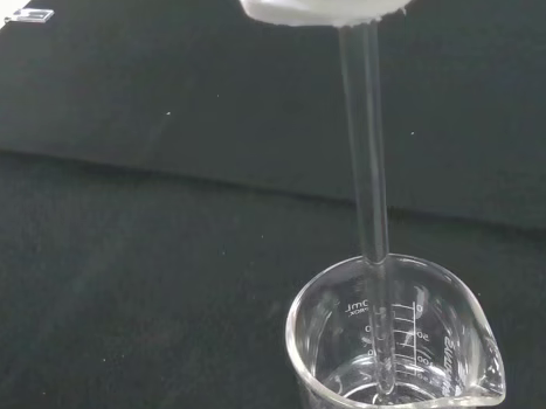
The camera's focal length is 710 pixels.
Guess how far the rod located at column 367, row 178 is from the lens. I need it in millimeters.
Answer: Looks like 444 millimeters.
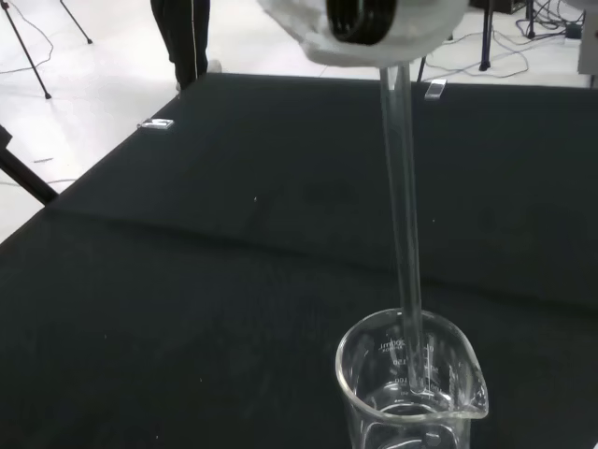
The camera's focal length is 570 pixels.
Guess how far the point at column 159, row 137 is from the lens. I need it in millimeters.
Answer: Looks like 703 millimeters.
